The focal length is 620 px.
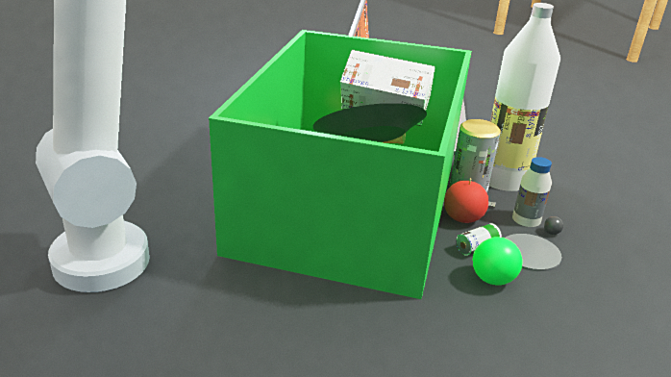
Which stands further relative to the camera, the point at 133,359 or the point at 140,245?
the point at 140,245

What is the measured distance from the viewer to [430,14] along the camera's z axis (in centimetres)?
205.8

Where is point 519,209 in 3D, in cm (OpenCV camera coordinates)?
(29.5, 3.3, 101.3)

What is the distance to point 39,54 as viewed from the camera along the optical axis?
158.3 cm

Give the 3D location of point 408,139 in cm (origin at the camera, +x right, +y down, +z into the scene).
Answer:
(13.5, -9.0, 117.2)

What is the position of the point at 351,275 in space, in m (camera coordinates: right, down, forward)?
(0.022, 0.120, 0.861)

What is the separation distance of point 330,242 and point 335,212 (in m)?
0.05

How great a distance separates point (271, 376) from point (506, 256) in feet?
1.16

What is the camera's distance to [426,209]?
0.78 m

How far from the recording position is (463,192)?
3.223 ft

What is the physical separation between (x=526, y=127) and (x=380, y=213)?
1.257ft

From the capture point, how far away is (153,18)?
1.89 metres

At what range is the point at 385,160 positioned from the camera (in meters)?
0.76

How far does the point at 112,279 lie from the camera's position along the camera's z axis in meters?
0.82

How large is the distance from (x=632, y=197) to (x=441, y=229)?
37.4cm

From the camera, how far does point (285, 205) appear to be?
32.71 inches

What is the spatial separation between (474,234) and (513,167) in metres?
0.21

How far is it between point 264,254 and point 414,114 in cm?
29.4

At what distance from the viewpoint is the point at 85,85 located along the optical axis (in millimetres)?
712
